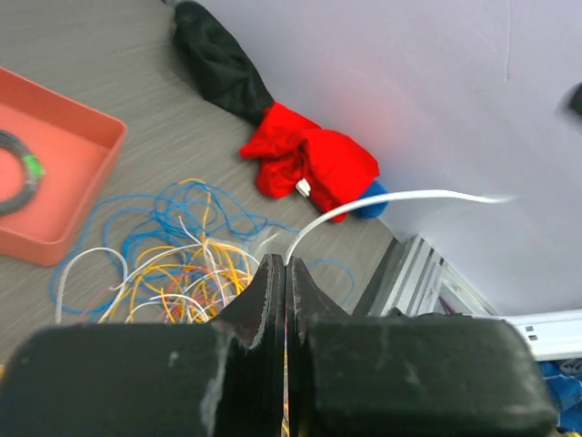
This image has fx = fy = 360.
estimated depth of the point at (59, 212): 15.7in
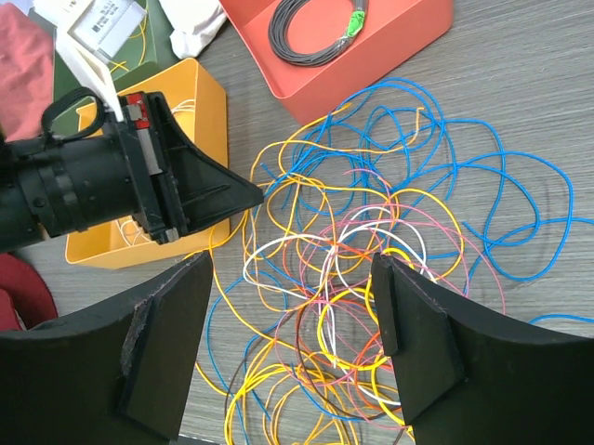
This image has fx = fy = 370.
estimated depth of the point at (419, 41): 13.3in
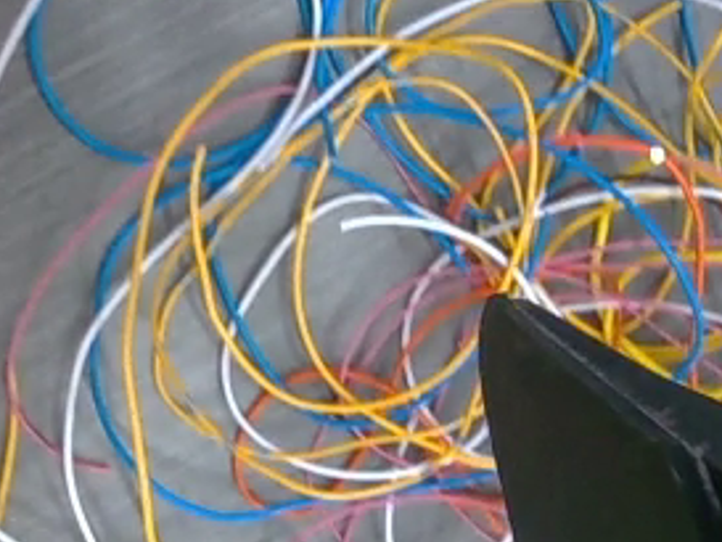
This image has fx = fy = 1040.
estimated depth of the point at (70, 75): 9.5in
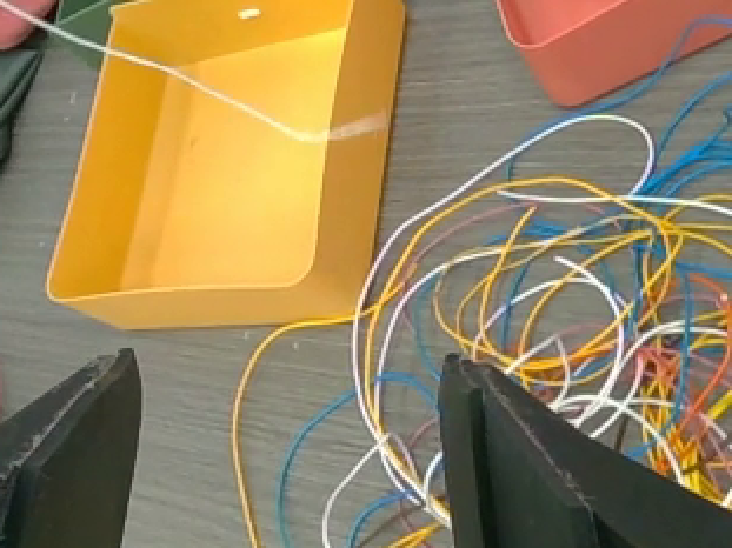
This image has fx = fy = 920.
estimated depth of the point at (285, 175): 21.2in
